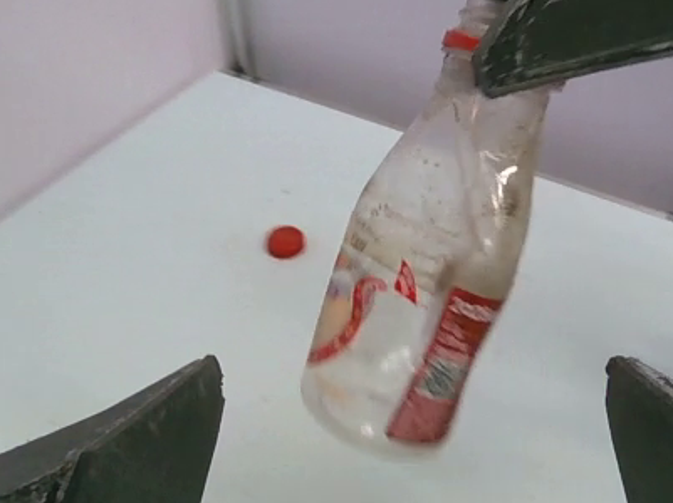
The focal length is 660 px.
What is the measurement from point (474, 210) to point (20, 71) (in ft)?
2.152

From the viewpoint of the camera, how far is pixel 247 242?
70.9 cm

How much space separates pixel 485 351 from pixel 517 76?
441 millimetres

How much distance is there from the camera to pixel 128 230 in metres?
0.727

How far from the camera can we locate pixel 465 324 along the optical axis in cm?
21.1

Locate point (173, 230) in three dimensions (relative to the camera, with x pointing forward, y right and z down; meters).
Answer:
(0.725, -0.170, -0.021)

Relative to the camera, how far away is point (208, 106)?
0.899 meters

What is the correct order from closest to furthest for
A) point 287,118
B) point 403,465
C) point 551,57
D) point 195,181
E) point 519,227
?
point 551,57
point 519,227
point 403,465
point 195,181
point 287,118

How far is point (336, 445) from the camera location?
53.6 cm

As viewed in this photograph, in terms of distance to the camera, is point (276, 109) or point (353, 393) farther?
point (276, 109)

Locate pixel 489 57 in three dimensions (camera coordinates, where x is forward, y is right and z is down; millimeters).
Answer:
(189, 44, -56)

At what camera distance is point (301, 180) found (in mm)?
783

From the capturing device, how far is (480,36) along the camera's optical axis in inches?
8.02

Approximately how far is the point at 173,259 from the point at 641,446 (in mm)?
621

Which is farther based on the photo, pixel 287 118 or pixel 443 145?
pixel 287 118

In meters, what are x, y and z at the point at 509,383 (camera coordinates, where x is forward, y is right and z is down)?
(0.570, 0.155, 0.118)

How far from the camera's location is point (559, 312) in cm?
62.6

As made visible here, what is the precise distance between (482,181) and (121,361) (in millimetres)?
480

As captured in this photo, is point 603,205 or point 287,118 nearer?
point 603,205

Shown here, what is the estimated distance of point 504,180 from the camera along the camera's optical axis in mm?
203

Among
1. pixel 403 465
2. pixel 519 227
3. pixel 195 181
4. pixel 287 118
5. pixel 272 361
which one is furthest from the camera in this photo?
pixel 287 118

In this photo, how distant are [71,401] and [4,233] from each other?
243 millimetres

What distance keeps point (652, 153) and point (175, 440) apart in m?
0.774
